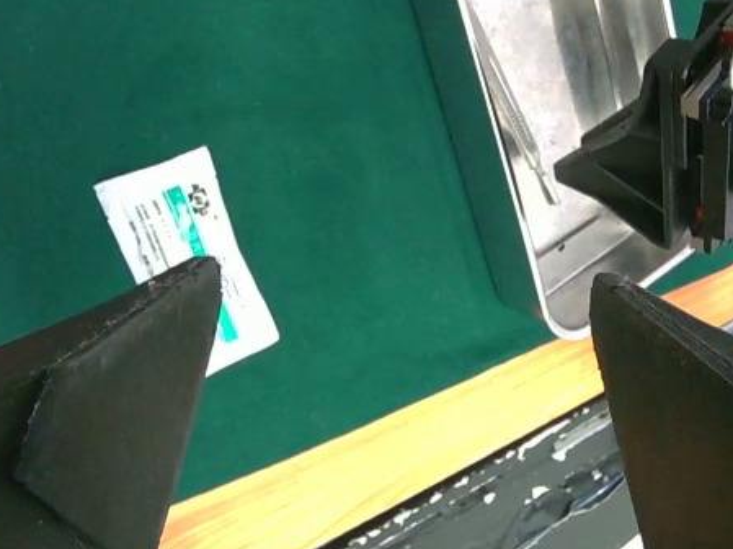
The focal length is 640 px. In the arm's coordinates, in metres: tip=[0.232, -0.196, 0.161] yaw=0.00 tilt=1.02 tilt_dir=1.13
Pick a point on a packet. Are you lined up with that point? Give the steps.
Packet: at (183, 237)
Where the gripper would land if it went straight down: (208, 242)
Gap right in the picture ≈ -0.010 m
Gap up in the picture ≈ 0.003 m
Picture right, in the arm's axes = (cos(yaw), sin(yaw)) = (cos(0.00), sin(0.00)) = (1.000, 0.000)
Picture up, in the arm's axes = (-sin(yaw), cos(yaw)) = (0.000, 1.000)
Move = gap right * picture right + gap up * picture up = -0.010 * (1.000, 0.000) + 0.003 * (0.000, 1.000) = (-0.010, 0.003) m
New position = tip + move = (0.232, -0.196) + (-0.010, 0.003) = (0.222, -0.193) m
Length of the move = sqrt((-0.010)^2 + 0.003^2) = 0.010 m
Lined up (within 0.02 m)? 0.010 < 0.02, so yes
